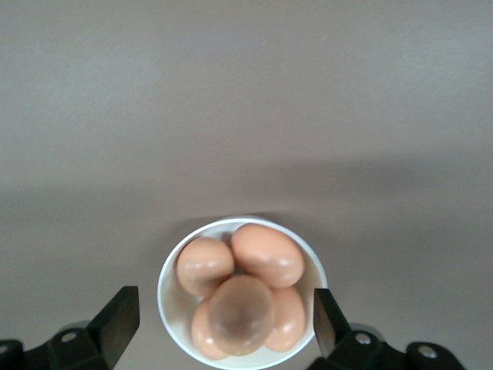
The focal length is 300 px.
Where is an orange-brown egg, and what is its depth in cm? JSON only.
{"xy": [288, 331], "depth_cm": 19.2}
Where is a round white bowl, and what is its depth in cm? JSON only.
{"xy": [177, 304], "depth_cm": 21.5}
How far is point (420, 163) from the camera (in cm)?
23.6
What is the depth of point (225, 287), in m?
0.185
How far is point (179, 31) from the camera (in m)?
0.218
